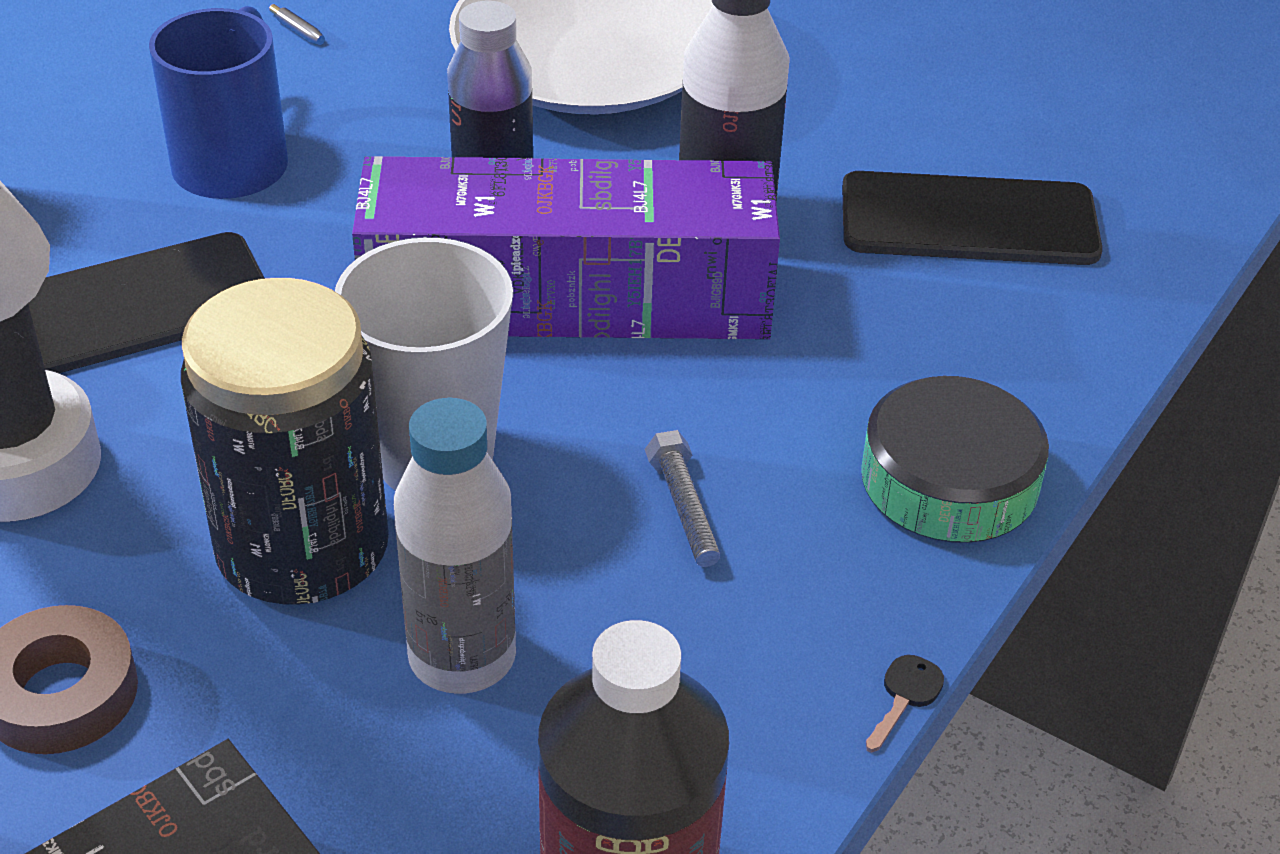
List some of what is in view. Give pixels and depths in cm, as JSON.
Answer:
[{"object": "cup", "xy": [429, 313], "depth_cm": 90.0}, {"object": "bowl", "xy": [602, 50], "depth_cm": 117.6}]

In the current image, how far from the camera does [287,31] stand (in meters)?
1.190

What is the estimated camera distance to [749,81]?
96.9 centimetres

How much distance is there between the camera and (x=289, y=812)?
774mm

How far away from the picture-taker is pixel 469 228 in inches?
37.14

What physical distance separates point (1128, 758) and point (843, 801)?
118.3 cm

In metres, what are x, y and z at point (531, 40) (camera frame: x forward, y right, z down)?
(1.182, -0.067, -0.239)

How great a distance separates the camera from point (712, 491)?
2.988ft

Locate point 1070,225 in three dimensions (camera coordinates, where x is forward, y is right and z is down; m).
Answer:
(1.054, 0.237, -0.111)

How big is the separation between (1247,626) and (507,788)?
56.72 inches

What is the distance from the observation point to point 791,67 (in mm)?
1175

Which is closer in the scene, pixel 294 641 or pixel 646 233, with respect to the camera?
pixel 294 641

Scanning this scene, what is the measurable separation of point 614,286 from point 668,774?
364 millimetres

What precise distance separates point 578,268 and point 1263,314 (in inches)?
29.42

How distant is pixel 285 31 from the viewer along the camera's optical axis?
46.86 inches

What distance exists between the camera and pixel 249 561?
831mm

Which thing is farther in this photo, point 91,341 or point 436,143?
point 436,143

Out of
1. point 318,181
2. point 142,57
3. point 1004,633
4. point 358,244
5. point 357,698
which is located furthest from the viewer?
point 142,57
